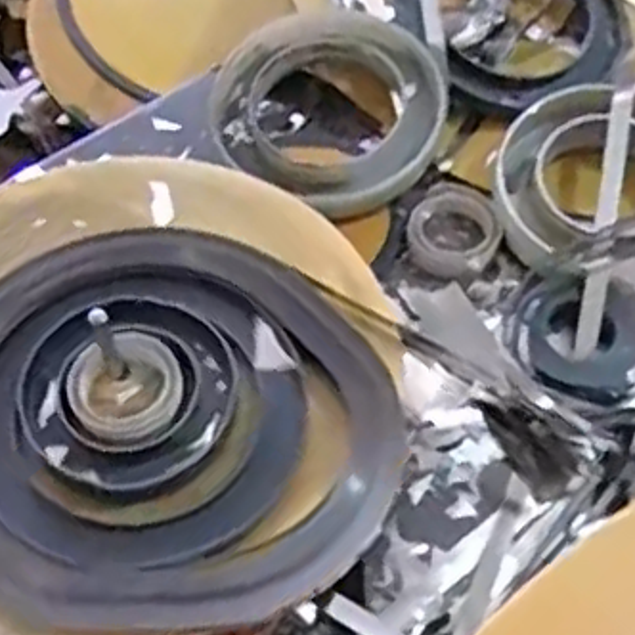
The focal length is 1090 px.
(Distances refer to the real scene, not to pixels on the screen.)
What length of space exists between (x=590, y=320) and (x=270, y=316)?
0.632 feet

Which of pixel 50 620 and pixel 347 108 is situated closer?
pixel 50 620

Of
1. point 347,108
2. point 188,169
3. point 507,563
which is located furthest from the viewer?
point 347,108

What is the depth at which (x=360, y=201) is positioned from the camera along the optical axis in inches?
26.83

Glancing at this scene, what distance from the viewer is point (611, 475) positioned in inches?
23.19

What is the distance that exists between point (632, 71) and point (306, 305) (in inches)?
12.29

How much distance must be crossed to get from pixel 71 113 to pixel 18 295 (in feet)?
1.183

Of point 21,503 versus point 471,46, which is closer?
point 21,503

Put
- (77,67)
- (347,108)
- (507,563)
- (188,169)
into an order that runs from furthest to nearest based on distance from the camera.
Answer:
1. (77,67)
2. (347,108)
3. (188,169)
4. (507,563)

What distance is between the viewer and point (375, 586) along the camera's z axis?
1.845 feet

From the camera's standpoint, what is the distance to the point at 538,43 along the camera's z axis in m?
0.763

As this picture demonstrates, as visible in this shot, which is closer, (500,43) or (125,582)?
(125,582)

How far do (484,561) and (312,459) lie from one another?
0.113m

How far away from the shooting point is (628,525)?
520 mm

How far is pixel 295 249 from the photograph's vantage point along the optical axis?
2.043 ft

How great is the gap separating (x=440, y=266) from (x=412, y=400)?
0.104 meters

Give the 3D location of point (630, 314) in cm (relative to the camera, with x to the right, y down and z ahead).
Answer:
(18.1, -0.1, 63.9)

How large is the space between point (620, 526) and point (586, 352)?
14.8 centimetres

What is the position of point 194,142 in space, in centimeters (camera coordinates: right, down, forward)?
(-8.1, -11.5, 72.6)

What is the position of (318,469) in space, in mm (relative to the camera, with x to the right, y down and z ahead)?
(0, 75, 537)

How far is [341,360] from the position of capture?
0.571 metres

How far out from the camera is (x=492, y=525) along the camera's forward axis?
1.915ft

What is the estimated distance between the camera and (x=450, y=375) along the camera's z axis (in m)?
0.626
